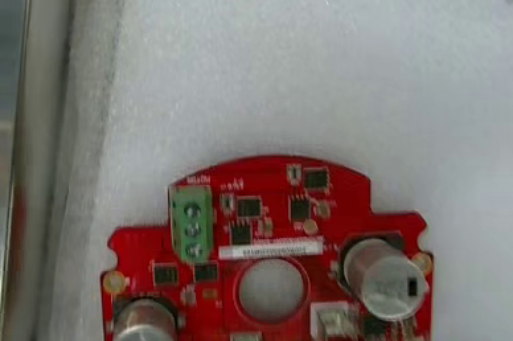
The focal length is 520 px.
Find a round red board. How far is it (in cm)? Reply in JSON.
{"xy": [283, 234], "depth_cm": 13.8}
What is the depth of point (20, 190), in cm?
11.5
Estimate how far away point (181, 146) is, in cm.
13.5
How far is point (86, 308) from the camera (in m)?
0.143
